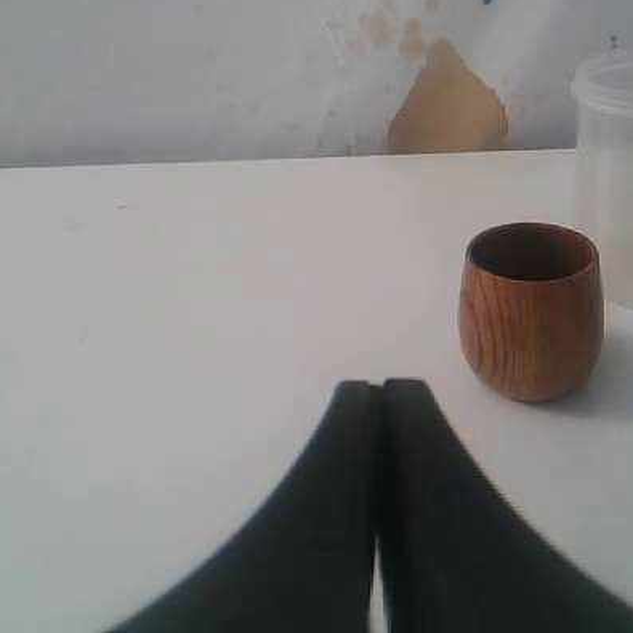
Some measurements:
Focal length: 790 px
1. Find the true width of the wooden cup.
About 7.3 centimetres, judging by the image.
2. From this vantage point, how far off is the wooden cup?
Looks like 38.4 centimetres.
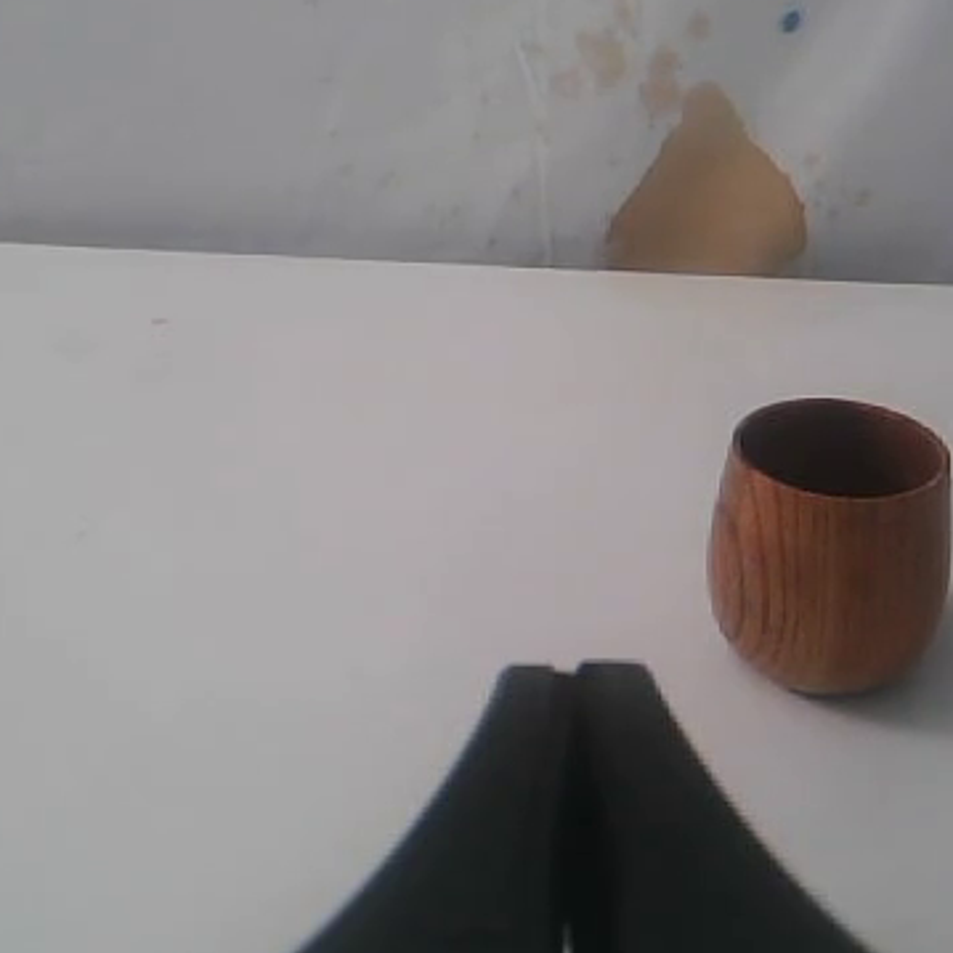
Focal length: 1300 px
3. From this vantage point, how far off is the wooden cup?
Looks like 38.1 centimetres.
